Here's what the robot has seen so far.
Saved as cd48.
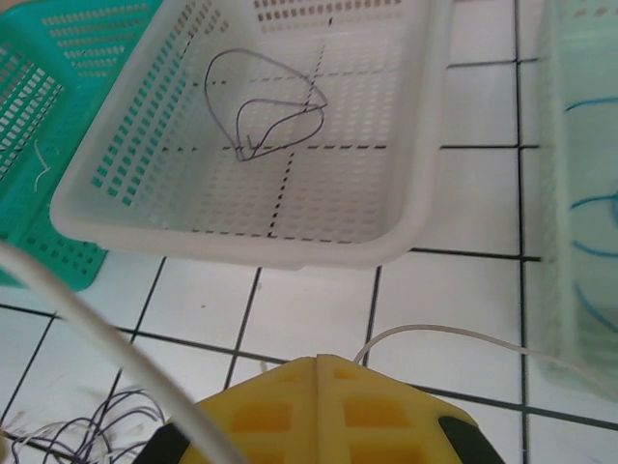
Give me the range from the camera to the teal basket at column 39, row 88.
496 millimeters

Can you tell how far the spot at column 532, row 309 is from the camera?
253 millimeters

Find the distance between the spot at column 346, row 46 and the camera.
420 millimeters

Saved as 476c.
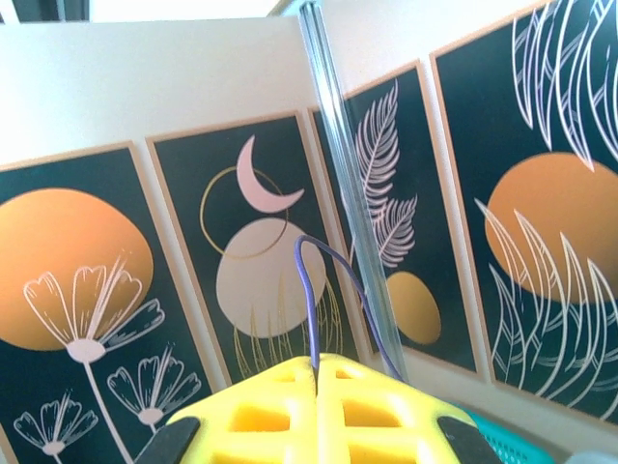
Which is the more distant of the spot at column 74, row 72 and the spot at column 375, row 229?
the spot at column 375, row 229

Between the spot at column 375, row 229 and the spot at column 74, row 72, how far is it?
662 millimeters

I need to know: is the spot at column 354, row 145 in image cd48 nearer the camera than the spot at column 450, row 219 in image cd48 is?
nope

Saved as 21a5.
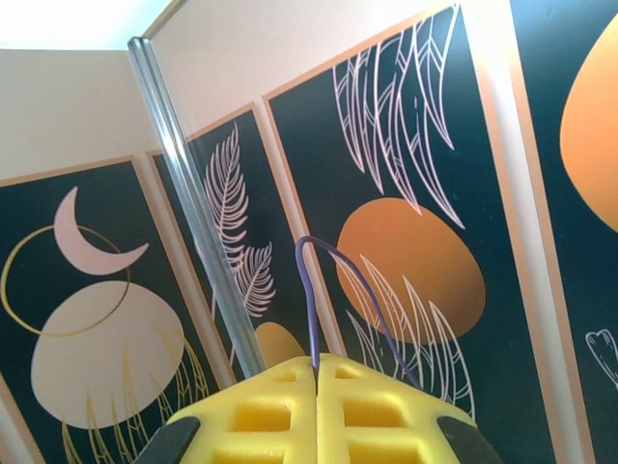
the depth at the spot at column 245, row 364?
869 millimeters

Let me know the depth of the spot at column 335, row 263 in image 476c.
900 millimeters

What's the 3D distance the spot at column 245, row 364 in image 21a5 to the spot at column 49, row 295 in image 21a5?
424 millimeters

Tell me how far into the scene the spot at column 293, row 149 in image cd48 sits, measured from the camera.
371 millimeters

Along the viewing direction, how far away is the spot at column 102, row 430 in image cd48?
292 millimeters

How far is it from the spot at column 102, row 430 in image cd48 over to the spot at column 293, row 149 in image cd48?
286 millimeters

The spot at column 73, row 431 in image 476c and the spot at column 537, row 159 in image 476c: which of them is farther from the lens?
the spot at column 73, row 431 in image 476c

